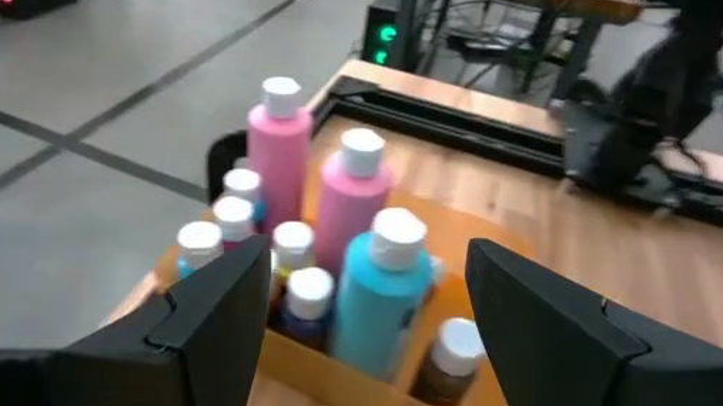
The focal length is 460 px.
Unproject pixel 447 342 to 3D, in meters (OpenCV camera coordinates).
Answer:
(0.048, 0.080, 0.271)

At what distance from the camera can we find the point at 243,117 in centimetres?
210.2

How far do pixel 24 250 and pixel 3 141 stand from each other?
65.0cm

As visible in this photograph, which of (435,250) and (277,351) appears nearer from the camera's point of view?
(277,351)

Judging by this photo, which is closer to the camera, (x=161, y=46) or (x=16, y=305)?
(x=16, y=305)

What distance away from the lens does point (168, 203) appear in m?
1.62

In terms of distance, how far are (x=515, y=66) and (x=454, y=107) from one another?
202.2 centimetres

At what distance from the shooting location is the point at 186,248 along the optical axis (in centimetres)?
29.3

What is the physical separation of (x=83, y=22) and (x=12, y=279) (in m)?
1.96

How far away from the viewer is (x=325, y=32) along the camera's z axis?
9.763ft

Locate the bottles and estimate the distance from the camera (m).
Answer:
(362, 345), 0.280 m

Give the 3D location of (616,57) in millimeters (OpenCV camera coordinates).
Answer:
(1570, -900, 2914)

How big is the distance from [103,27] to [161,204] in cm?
164.3

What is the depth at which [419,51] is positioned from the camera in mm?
2126

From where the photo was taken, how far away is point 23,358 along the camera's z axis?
0.111 feet

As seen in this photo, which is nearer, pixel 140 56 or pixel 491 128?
pixel 491 128

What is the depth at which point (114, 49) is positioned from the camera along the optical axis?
95.15 inches

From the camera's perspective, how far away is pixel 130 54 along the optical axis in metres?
2.39
